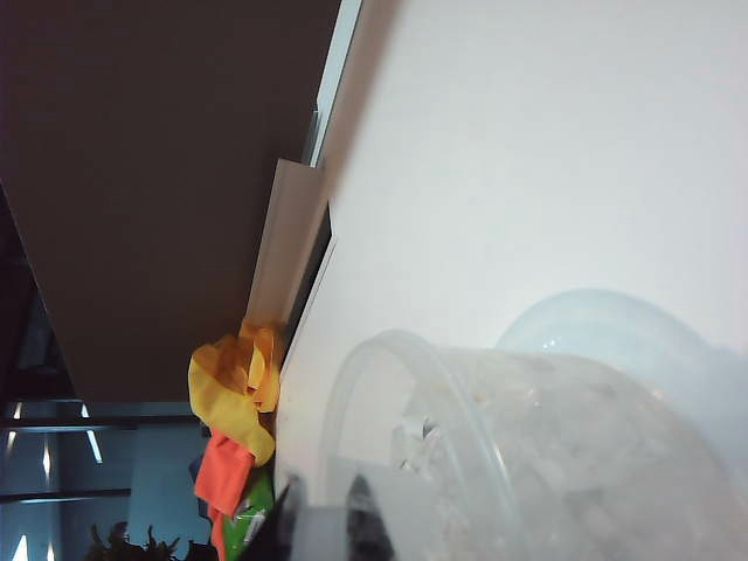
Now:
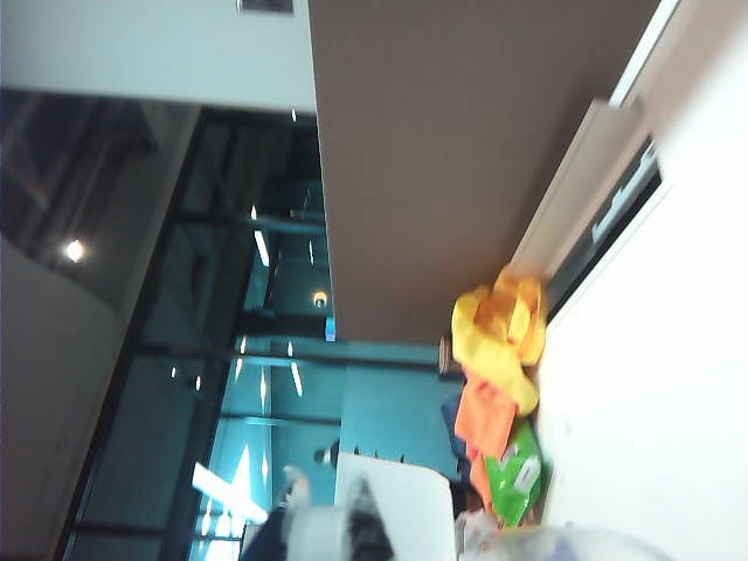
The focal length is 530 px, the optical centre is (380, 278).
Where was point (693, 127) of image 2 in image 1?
[344, 189]
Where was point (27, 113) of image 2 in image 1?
out of view
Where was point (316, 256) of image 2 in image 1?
hidden
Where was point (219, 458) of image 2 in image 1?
out of view
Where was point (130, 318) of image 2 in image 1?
out of view
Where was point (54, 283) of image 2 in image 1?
out of view
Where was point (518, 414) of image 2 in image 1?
[254, 466]
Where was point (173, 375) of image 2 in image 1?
out of view
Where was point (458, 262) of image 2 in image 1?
[198, 311]
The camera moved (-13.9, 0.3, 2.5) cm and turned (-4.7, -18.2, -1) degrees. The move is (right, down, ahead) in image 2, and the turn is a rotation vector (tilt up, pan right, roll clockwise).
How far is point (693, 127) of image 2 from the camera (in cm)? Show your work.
Match in image 1: (344, 189)
Lens distortion: small
Without the rotation = (344, 189) rotated by (4.7, 18.2, 1) degrees = (518, 141)
Parallax in x = 518 - 693 = -175 px
Pixels from centre = 518 - 380 = 138 px
Depth = (focal length * move right - pixels from centre * move ahead) / parallax = (530 * (-13.9) - 138 * 2.5) / (-175) = (-7367 - 345) / (-175) = -7712 / (-175) = 44.1 cm
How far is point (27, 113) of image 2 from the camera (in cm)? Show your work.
Match in image 1: out of view, so can't triangulate
Depth by eye: about 257.0 cm
